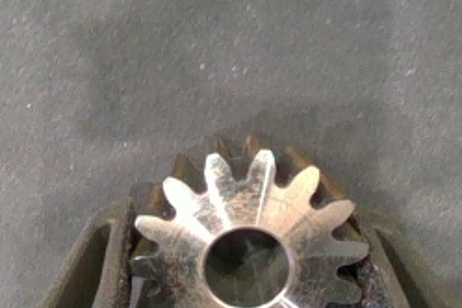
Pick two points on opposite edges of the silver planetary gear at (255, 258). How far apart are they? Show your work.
Actual size ≈ 3.2 cm
Edge pixels: (162, 288), (330, 235)
Size in pixels = √((330 - 162)² + (288 - 235)²) = 176 px
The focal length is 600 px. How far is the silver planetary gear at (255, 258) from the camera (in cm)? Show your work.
Distance from the camera = focal length · actual size / size in pixels = 600 · 3.2 / 176 = 10.9 cm
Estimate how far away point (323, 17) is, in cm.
11.6
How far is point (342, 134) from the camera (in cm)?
12.2
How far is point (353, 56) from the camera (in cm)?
11.8
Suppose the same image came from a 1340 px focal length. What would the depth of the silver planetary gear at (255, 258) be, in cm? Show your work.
Distance from the camera = focal length · actual size / size in pixels = 1340 · 3.2 / 176 = 24.4 cm
